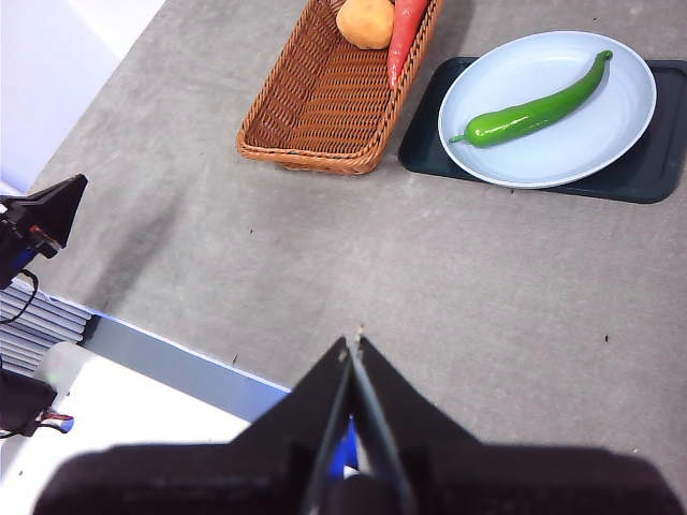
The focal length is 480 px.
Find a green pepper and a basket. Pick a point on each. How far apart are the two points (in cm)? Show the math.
Green pepper: pixel (495, 128), depth ≈ 46.7 cm
Basket: pixel (323, 115), depth ≈ 59.6 cm
Difference in the image plane ≈ 18.0 cm
Depth difference = 59.6 - 46.7 = 12.9 cm
Straight-line distance = sqrt(difference in the image plane^2 + depth difference^2) = sqrt(18.0^2 + 12.9^2) = 22.1 cm
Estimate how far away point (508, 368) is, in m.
0.395
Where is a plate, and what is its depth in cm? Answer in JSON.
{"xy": [532, 67], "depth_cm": 51.0}
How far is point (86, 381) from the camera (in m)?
0.652
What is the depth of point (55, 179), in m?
0.772
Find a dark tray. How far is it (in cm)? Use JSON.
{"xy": [645, 176], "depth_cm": 42.2}
